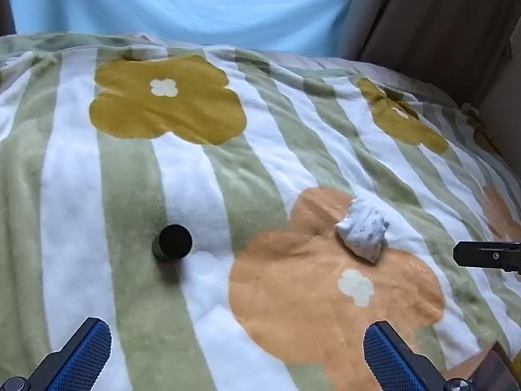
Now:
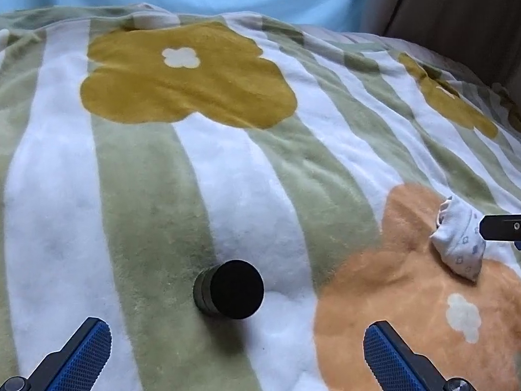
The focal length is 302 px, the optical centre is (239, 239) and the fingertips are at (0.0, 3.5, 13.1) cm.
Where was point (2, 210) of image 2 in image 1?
[39, 188]
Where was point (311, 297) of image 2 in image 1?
[230, 257]
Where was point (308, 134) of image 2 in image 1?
[248, 149]
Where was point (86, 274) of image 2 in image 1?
[89, 227]
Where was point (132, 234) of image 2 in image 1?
[118, 207]
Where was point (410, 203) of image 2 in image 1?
[319, 200]
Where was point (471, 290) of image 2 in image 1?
[370, 269]
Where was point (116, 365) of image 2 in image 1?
[101, 280]
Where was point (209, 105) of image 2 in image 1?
[179, 126]
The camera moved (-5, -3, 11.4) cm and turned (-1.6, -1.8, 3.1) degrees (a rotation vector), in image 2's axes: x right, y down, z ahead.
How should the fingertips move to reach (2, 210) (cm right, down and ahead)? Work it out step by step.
Match in image 1: (39, 188)
Lens distortion: large, but it has little effect on this depth
Corrected for the turn = (39, 188) rotated by (1.6, 1.8, -3.1) degrees = (49, 191)
Disparity in x = 49 - 2 = 47 px
Pixels from centre = 49 - 239 = -190 px
Depth = (focal length * move right - pixels from centre * move ahead) / disparity = (302 * (-5) - (-190) * 11.4) / 47 = (-1510 - (-2166)) / 47 = 656 / 47 = 14.0 cm
Right of the camera ~ -14.3 cm
Down from the camera ~ -1.7 cm
Offset = (right, down, depth) - fingertips = (-14.3, -1.7, 14.0) - (0.0, 3.5, 13.1) = (-14.3, -5.2, 0.9) cm
If I closed now, would that point be between the fingertips? no
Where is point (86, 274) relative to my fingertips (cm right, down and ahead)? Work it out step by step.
Match in image 1: (89, 227)
Lens distortion: too large to triangulate
Depth ~ 14.8 cm
Right of the camera ~ -8.3 cm
Down from the camera ~ 1.9 cm
Offset = (right, down, depth) - fingertips = (-8.3, 1.9, 14.8) - (0.0, 3.5, 13.1) = (-8.3, -1.6, 1.7) cm
If I closed now, would that point be between the fingertips? no
